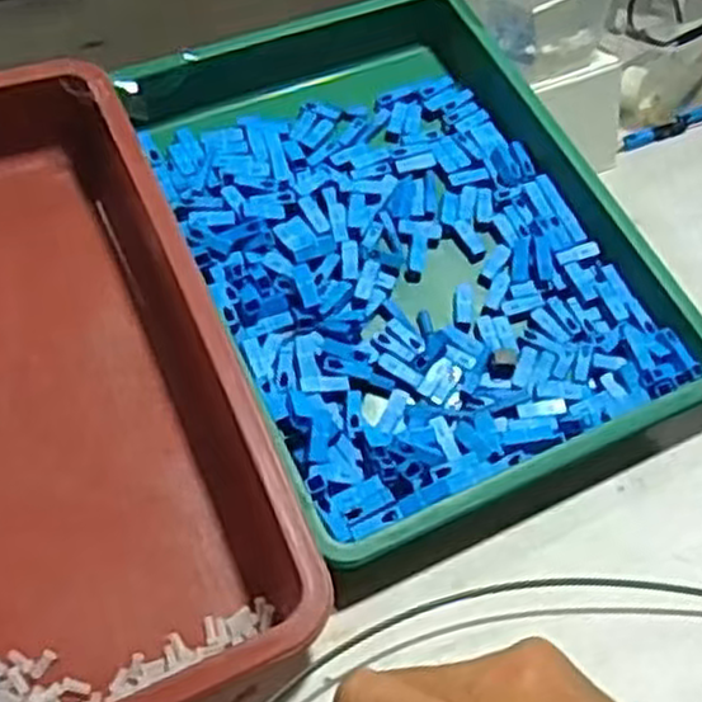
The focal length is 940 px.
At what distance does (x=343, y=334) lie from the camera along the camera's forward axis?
49.5cm

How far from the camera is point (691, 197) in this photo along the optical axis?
65.2cm

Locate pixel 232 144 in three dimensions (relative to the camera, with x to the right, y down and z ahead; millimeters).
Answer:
(-69, -122, 559)

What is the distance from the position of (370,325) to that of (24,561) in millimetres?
202

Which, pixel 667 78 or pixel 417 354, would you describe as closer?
pixel 417 354

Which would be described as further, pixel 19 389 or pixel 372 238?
pixel 372 238

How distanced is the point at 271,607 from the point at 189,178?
249 millimetres

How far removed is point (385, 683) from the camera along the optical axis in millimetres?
251

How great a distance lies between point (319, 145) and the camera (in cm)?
56.1

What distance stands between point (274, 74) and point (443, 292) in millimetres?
206

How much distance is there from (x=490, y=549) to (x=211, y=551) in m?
0.130

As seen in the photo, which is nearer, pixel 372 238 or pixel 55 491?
pixel 55 491

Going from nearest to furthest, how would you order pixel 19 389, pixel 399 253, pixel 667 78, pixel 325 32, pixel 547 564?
pixel 547 564
pixel 19 389
pixel 399 253
pixel 325 32
pixel 667 78

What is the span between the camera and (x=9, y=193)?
0.534m

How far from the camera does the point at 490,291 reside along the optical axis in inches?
20.54

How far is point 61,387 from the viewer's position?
481mm

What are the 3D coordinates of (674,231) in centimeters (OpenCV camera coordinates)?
(21.9, -8.1, 62.3)

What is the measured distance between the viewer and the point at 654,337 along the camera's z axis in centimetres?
49.8

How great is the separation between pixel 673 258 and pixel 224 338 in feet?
1.038

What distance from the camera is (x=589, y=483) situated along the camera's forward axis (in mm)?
467

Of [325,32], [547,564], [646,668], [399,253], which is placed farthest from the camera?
[325,32]

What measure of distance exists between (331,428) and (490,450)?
78 mm

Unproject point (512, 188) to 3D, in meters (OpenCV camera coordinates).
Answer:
(0.096, -0.096, 0.552)
